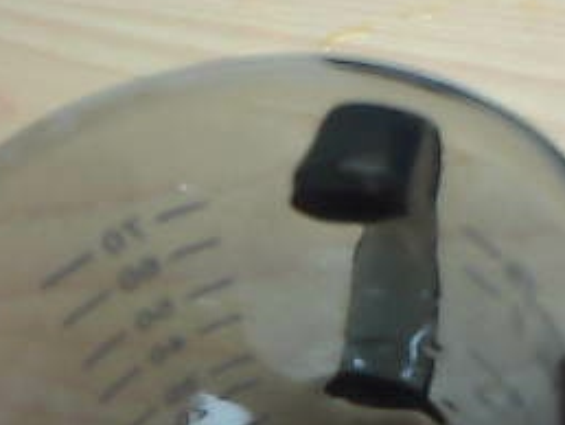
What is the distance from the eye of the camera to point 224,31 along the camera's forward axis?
0.204 meters

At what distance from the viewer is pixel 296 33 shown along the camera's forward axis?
0.199 meters

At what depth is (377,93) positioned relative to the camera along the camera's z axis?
0.599 feet

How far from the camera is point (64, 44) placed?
0.686 ft

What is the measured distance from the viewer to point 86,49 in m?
0.207

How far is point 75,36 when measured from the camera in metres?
0.210

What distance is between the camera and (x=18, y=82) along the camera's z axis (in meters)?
0.202
